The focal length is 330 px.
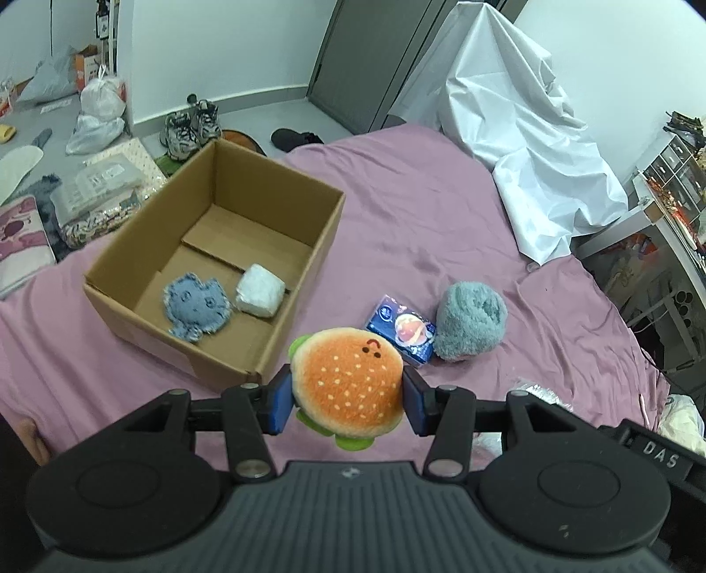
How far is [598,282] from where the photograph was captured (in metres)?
0.854

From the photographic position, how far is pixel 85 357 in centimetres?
22.1

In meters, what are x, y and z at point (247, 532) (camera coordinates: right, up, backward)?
(-0.017, -0.039, -0.042)

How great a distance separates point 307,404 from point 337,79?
1545mm

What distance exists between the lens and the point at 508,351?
1.180 feet

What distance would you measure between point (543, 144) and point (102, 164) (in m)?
1.281

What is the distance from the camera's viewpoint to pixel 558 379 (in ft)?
1.195

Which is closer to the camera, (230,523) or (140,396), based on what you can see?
(230,523)

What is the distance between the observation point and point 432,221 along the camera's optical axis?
45.6 cm

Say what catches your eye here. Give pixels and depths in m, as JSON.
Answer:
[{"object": "grey fluffy plush", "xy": [469, 321], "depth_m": 0.297}, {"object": "open cardboard box", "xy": [304, 273], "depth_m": 0.234}, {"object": "crumpled white sheet", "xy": [530, 145], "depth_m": 0.643}, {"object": "orange plush burger", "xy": [348, 388], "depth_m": 0.123}, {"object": "blue tissue pack", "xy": [402, 329], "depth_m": 0.319}, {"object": "white wrapped pack", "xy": [260, 296], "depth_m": 0.283}]

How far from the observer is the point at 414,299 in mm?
365

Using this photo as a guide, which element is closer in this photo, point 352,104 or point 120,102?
point 120,102

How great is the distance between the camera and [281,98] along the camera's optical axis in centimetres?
133.1

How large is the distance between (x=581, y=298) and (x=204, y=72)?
1.374m

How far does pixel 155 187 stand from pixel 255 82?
2.300 feet

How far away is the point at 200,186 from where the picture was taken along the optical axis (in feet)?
0.979

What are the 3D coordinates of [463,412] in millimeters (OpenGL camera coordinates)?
(32, -33, -84)

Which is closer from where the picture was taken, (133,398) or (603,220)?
(133,398)
